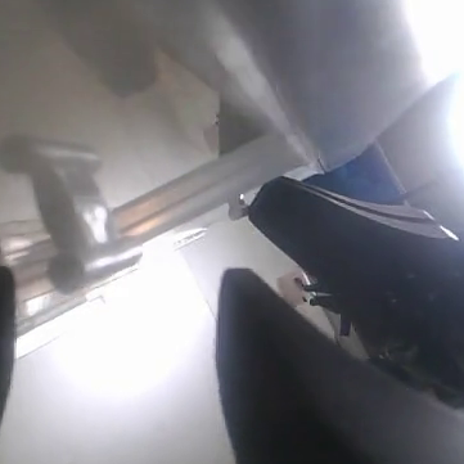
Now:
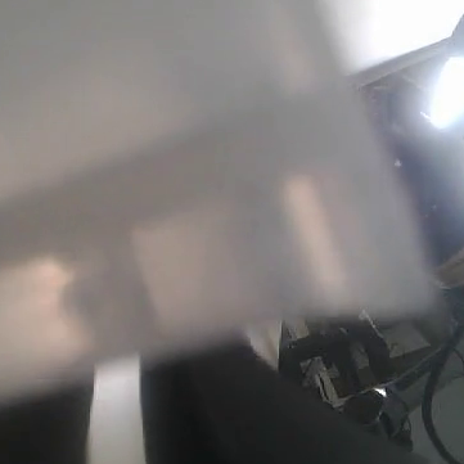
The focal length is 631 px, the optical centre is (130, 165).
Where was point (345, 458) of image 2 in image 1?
on the gripper
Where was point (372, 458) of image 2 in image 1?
on the gripper
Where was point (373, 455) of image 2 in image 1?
on the gripper
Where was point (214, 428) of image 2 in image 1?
on the gripper
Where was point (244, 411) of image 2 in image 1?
on the gripper
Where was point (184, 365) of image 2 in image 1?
on the gripper
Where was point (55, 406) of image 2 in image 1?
on the gripper
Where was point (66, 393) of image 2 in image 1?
on the gripper
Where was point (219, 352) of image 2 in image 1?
on the gripper
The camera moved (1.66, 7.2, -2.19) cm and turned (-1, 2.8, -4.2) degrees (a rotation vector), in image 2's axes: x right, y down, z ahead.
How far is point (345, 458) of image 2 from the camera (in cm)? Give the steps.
In image 1: it moves with the camera, so can't triangulate
Depth by eye ≈ 5.7 cm
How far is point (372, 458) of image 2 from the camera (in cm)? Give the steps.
In image 1: it moves with the camera, so can't triangulate
Depth by eye ≈ 5.7 cm
